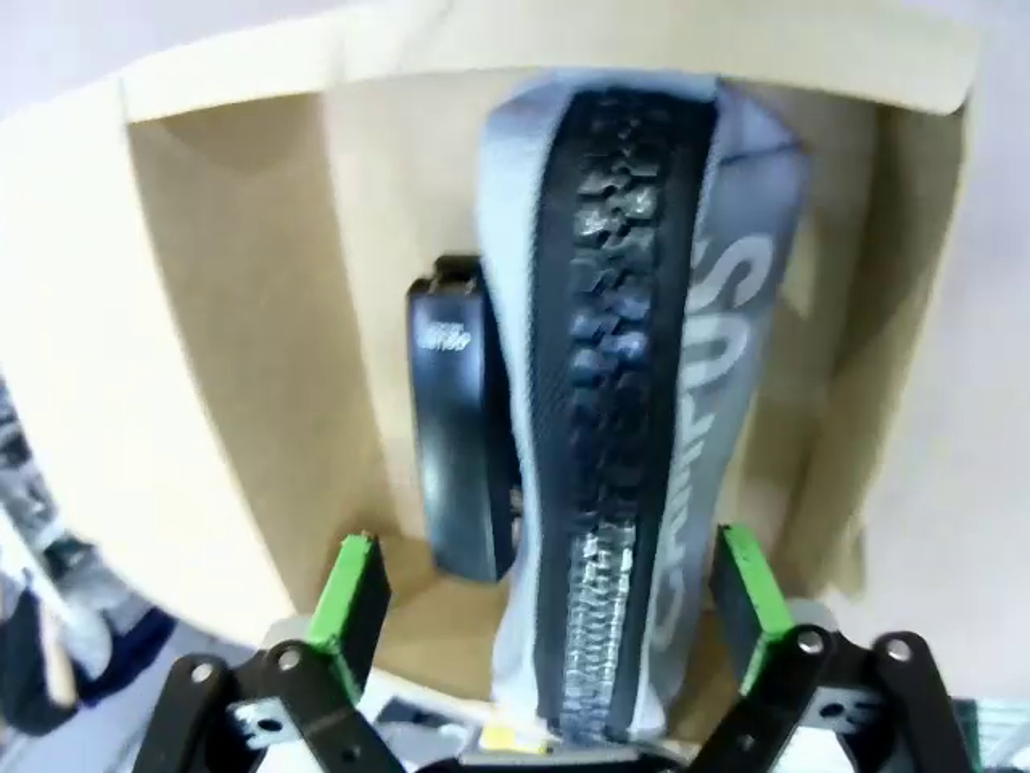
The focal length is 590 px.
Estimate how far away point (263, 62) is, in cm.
9.5
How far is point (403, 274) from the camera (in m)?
0.214
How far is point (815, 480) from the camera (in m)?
0.170
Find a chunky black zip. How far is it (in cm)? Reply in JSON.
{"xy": [620, 192], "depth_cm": 9.1}
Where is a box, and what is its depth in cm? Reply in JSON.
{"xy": [222, 213], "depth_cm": 15.9}
